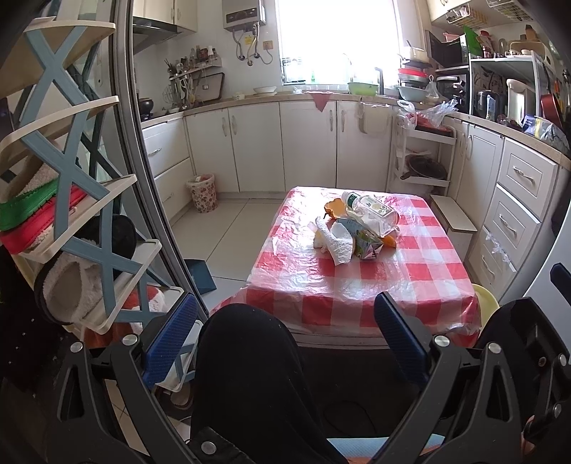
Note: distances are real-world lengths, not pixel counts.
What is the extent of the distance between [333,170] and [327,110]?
416 millimetres

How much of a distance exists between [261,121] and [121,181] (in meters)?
1.209

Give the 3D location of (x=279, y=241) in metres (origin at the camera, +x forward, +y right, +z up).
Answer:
(0.531, -0.012, -0.024)

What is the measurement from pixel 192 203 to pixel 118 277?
1393 mm

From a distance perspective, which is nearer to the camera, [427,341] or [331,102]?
[427,341]

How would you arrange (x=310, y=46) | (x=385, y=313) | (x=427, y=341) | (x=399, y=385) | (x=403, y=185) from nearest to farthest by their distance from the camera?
1. (x=427, y=341)
2. (x=385, y=313)
3. (x=399, y=385)
4. (x=403, y=185)
5. (x=310, y=46)

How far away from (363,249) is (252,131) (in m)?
1.246

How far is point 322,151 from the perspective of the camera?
1375mm

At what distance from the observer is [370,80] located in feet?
4.798

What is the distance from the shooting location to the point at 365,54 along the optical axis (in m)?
1.337

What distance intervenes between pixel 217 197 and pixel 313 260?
1.440 m

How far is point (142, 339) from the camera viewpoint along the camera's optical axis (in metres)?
0.068

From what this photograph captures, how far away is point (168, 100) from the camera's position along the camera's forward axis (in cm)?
162.6

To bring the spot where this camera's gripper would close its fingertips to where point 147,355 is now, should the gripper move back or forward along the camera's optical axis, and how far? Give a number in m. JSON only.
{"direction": "back", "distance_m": 0.070}

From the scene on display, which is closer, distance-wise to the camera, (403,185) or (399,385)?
(399,385)

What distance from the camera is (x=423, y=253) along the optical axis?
1.481ft

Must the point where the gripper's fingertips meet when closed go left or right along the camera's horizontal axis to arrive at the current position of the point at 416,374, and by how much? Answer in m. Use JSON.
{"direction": "right", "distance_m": 0.050}

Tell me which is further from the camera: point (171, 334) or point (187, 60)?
point (187, 60)

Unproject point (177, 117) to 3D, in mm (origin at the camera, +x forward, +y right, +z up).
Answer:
(1299, -775, 822)

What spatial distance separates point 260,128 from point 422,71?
4.303 ft

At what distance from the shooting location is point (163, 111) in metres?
1.637

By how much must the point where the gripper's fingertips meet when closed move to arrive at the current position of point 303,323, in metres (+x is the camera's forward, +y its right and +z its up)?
(0.250, 0.035, -0.136)

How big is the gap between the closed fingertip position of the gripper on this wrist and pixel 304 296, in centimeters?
27.0

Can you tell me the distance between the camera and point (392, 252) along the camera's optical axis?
0.466 m

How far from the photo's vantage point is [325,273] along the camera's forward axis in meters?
0.433

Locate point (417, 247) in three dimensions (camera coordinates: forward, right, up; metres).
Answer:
(0.471, 0.328, -0.040)

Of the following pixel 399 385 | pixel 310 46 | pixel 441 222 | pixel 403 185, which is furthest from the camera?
pixel 310 46
